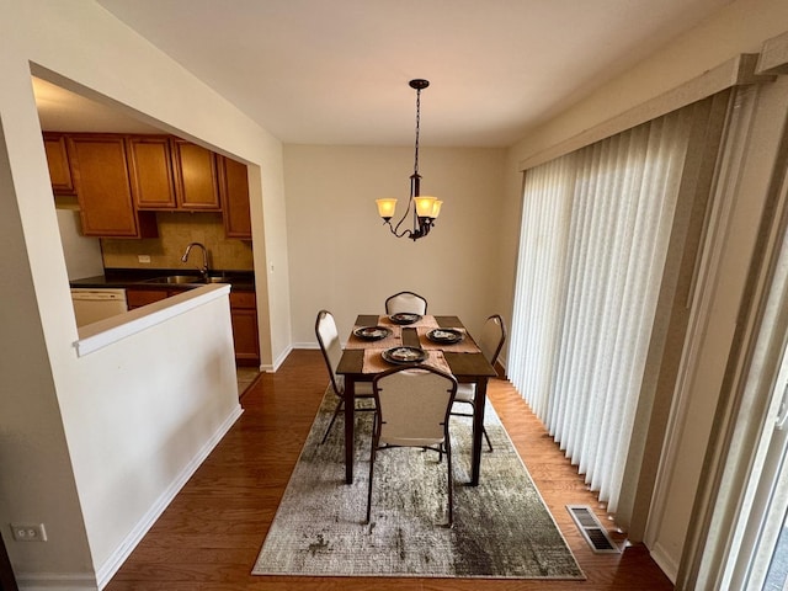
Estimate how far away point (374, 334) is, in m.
2.750
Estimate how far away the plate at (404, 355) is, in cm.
228.5
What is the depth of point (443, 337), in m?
2.711
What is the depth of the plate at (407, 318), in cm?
317.0
